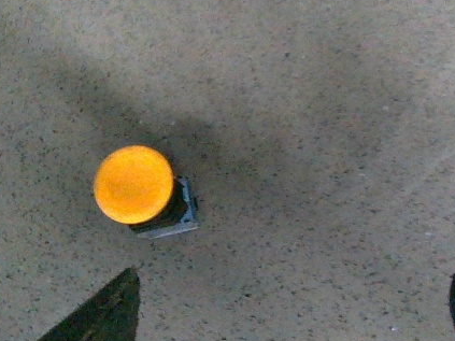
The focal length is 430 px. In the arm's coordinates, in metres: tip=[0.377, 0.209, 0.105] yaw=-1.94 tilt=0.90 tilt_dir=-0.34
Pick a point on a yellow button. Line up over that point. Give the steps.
Yellow button: at (134, 179)
Going straight down, the gripper lands at: (283, 326)
Error right in the image ~ -0.069 m
Error up in the image ~ 0.058 m
Image right, in the arm's axes = (cos(yaw), sin(yaw)) = (cos(-1.94), sin(-1.94)) = (-0.361, -0.933)
Image up, in the arm's axes = (-sin(yaw), cos(yaw)) = (0.933, -0.361)
Move = error right * image right + error up * image up = -0.069 * (-0.361, -0.933) + 0.058 * (0.933, -0.361) = (0.079, 0.043) m
New position = tip + move = (0.377, 0.209) + (0.079, 0.043) = (0.456, 0.252) m
Length of the move = sqrt(0.079**2 + 0.043**2) = 0.090 m
Lined up to begin with (within 0.02 m)? 0.090 >= 0.02, so no
